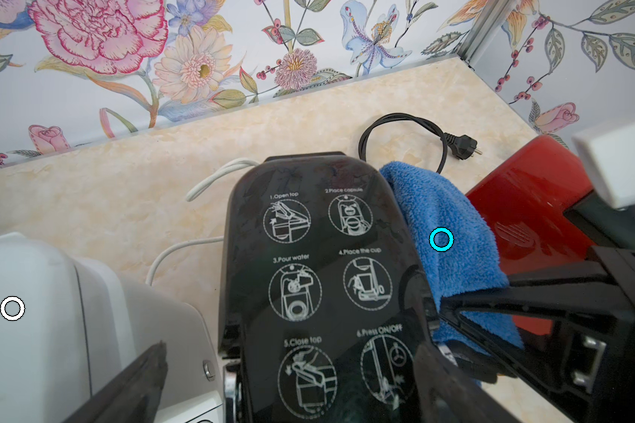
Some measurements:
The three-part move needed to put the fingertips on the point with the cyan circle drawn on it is 95 mm to the right, 4 mm up and 75 mm forward.
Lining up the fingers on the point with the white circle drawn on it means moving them 114 mm to the left and 10 mm up.
